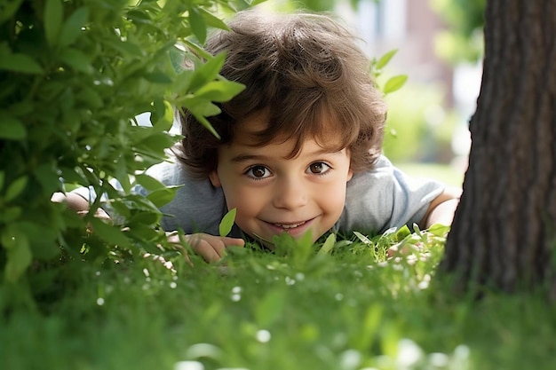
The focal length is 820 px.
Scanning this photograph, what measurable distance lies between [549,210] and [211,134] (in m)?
1.65

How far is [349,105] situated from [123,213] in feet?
4.04

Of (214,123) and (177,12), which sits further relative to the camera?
(214,123)

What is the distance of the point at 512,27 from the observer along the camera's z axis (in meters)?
1.71

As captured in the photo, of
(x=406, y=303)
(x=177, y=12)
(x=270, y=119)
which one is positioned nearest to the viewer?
(x=406, y=303)

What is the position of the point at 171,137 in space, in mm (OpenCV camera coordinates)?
(-268, -121, 2070)

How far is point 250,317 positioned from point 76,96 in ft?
1.94

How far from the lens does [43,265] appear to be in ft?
6.83

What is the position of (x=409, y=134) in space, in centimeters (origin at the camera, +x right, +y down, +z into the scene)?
(282, -109, 1769)

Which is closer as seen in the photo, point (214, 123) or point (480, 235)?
point (480, 235)

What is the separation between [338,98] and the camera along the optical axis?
10.1ft

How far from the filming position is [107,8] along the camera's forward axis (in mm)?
1748

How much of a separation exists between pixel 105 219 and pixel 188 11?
0.70m

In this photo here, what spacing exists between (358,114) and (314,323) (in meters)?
1.83

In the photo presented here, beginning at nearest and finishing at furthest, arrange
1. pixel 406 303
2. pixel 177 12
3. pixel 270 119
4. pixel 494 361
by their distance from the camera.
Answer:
1. pixel 494 361
2. pixel 406 303
3. pixel 177 12
4. pixel 270 119

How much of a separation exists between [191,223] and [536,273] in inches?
70.7

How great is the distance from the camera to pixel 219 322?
4.63ft

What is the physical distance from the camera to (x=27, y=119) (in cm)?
176

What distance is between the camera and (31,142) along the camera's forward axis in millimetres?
1811

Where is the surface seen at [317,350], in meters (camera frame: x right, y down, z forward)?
(0.06, 0.26, 1.27)

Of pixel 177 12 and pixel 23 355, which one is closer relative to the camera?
pixel 23 355

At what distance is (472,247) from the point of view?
171 cm

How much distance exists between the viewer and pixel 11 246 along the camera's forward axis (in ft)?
5.37
